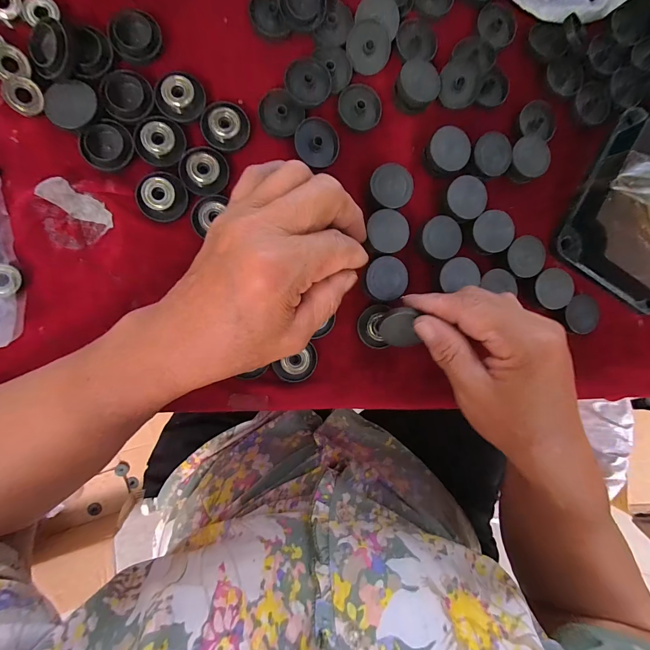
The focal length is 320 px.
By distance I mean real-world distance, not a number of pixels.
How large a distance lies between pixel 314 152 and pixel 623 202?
0.245 meters

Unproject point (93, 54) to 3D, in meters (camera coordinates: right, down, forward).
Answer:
(-0.154, -0.180, 0.214)

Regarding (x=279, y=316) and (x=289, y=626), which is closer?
(x=279, y=316)

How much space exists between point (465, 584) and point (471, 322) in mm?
174

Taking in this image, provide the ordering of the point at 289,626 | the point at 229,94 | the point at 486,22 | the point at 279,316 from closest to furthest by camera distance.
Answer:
1. the point at 279,316
2. the point at 289,626
3. the point at 229,94
4. the point at 486,22

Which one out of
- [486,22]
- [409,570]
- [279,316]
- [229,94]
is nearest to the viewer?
[279,316]

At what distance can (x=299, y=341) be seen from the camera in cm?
17.6

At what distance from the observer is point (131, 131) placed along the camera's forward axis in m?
0.221

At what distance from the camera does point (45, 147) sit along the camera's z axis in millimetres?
217

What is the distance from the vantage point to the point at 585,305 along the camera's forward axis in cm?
26.6

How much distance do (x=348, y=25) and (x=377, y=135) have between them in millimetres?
79

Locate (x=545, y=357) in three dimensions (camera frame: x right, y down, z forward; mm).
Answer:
(118, 17, 172)

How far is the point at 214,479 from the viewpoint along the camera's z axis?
12.84 inches

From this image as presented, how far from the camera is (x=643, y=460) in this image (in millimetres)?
896

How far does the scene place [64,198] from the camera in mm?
216

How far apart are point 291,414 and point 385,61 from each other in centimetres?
33.4

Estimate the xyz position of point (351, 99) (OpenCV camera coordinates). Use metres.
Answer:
(0.020, -0.171, 0.246)

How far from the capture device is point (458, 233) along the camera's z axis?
0.824ft

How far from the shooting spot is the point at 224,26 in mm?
232

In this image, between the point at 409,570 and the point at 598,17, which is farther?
the point at 598,17

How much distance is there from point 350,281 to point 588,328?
219mm

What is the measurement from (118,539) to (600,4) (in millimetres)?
1173

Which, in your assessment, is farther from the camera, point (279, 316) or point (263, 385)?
point (263, 385)
